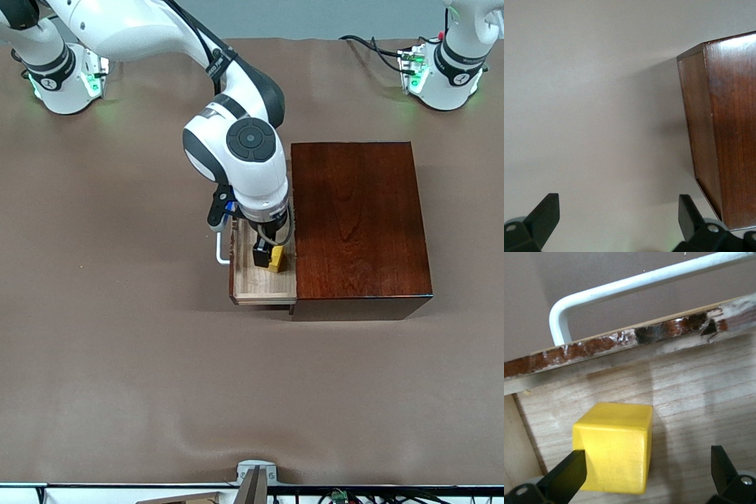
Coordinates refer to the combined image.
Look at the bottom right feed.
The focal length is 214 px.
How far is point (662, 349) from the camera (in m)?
0.133
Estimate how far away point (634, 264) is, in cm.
26.5
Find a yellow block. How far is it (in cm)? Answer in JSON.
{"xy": [614, 446], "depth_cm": 14.0}
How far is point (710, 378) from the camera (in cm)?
17.6
